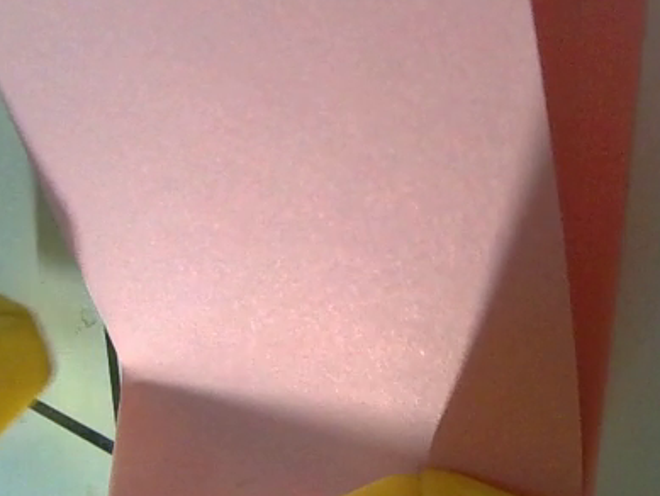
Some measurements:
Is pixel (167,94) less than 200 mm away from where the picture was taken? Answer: yes
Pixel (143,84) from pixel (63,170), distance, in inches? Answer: About 1.4 in.
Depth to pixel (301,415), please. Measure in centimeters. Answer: Approximately 10.8 cm.
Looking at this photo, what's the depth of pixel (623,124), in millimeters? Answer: Somewhere near 65 mm.
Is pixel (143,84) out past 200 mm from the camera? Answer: no
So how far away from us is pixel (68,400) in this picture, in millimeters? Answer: About 166 mm from the camera.
